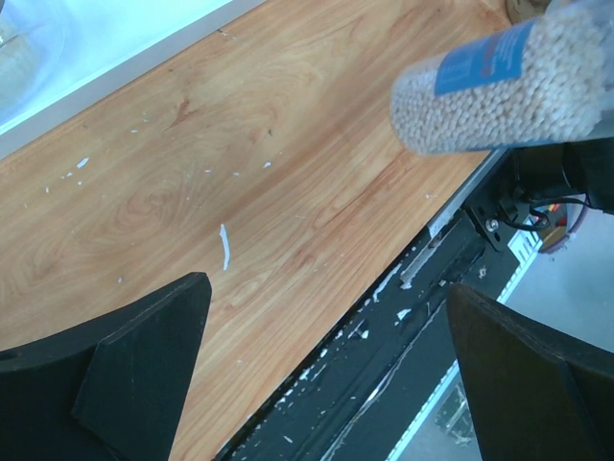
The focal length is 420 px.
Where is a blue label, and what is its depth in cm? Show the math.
Pixel: (483, 62)
Edges: (435, 82), (524, 48)
Span in the image = √((524 − 435)² + (82 − 48)²) = 95 px
True span ≈ 4.8 cm
Depth = focal length × true span / span in the image = 420 × 4.8 / 95 = 21.2 cm
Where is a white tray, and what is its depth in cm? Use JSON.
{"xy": [118, 47], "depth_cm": 27.3}
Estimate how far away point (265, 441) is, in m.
0.32
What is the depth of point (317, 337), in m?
0.34
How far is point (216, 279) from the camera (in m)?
0.30
